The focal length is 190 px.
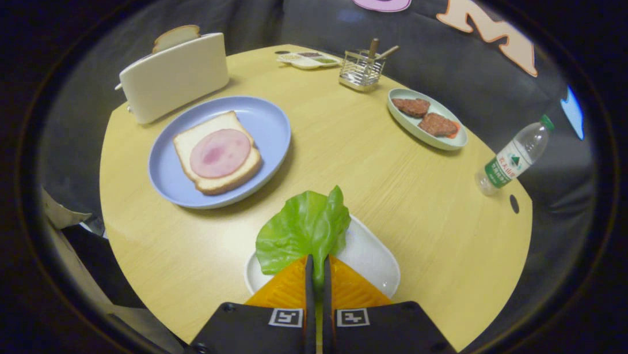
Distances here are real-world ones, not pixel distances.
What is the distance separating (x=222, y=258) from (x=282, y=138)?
19.2 cm

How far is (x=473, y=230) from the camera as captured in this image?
0.222 m

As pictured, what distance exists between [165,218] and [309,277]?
0.215 meters

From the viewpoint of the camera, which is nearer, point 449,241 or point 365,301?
point 365,301

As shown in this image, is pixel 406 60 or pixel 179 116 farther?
pixel 406 60

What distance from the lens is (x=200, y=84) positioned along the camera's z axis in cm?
28.9

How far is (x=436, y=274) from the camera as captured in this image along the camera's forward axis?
18.3cm

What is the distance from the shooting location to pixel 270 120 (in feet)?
0.923

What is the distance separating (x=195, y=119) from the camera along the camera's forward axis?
0.264 metres

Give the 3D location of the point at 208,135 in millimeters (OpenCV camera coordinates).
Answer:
(-153, -70, 239)

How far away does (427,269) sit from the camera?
0.188 meters

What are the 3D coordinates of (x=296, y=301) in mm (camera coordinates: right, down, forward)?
(-11, 75, 79)

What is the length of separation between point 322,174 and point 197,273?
0.720 feet

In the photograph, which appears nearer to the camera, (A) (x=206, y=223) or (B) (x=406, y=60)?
(A) (x=206, y=223)

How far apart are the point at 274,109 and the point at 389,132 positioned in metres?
0.213

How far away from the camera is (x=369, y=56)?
11.99 inches

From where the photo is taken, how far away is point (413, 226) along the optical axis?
0.225 metres

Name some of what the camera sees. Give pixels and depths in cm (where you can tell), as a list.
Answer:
- pale green tray [450, 142]
- blue plate [272, 122]: 27.8 cm
- white tray [372, 256]
- water bottle [513, 157]
- lettuce leaf [300, 233]: 15.6 cm
- round wooden table [352, 161]: 27.8 cm
